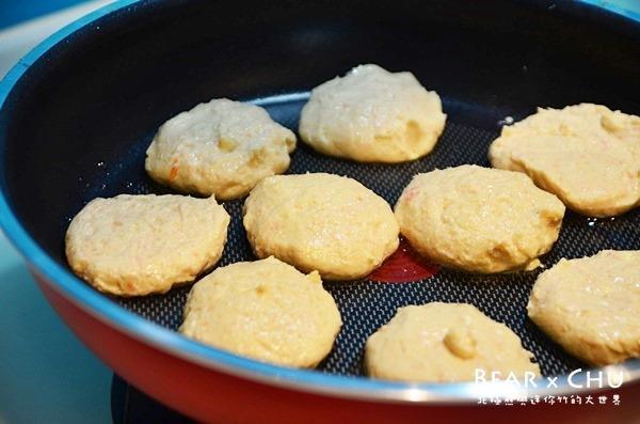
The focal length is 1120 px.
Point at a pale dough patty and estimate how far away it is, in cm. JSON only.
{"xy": [444, 345], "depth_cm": 40.1}
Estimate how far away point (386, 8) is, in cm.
53.1
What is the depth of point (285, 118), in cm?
53.7
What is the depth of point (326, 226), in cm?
45.2
